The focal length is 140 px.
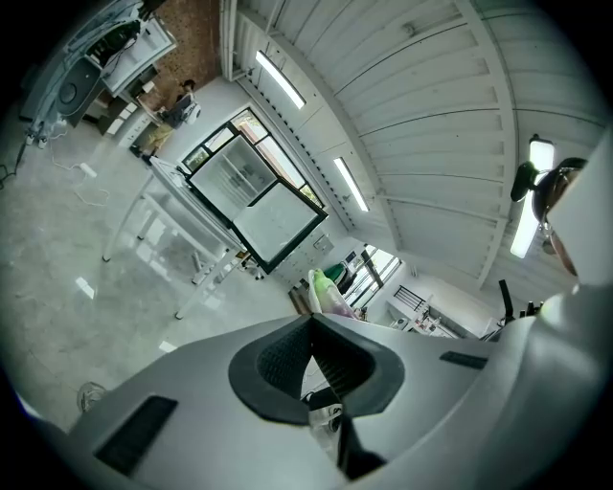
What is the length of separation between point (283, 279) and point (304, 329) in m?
4.209

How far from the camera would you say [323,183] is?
4032 millimetres

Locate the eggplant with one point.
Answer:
(325,290)

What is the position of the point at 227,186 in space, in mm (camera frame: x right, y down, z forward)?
(-628, -451, 998)

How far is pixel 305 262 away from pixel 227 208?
334.8cm

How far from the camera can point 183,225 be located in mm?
789

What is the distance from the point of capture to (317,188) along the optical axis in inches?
161.24

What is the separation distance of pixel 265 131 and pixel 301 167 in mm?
1433

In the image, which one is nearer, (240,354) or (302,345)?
(240,354)

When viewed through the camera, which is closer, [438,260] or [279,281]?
[438,260]

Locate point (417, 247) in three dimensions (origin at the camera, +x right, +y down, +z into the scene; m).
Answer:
(2.499, 0.077, 2.883)

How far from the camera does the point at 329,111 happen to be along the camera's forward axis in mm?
1711

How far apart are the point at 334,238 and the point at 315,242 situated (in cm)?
81.6

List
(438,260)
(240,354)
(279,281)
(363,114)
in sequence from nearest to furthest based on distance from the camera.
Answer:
(240,354)
(363,114)
(438,260)
(279,281)

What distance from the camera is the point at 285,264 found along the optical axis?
3999 millimetres

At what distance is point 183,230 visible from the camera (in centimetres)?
77.3

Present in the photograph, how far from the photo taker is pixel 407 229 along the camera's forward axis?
9.030ft

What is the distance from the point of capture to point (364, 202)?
271.3 cm
